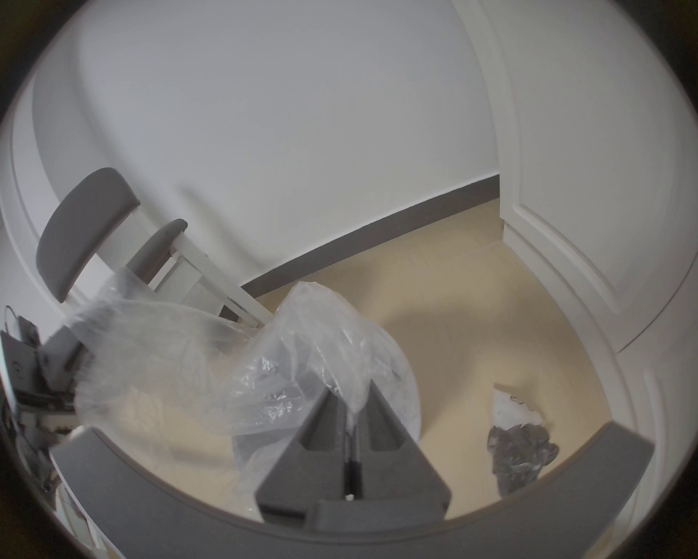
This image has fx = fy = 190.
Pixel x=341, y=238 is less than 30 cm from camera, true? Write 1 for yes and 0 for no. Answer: 0
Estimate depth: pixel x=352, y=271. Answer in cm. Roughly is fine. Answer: 65 cm
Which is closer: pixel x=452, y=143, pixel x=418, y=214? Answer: Pixel x=452, y=143
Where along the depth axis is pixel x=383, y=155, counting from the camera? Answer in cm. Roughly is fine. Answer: 48 cm
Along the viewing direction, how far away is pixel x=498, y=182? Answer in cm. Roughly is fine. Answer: 51 cm
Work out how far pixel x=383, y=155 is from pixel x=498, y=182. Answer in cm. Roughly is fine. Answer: 43 cm
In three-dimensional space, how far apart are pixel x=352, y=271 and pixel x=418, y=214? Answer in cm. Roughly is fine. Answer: 30 cm
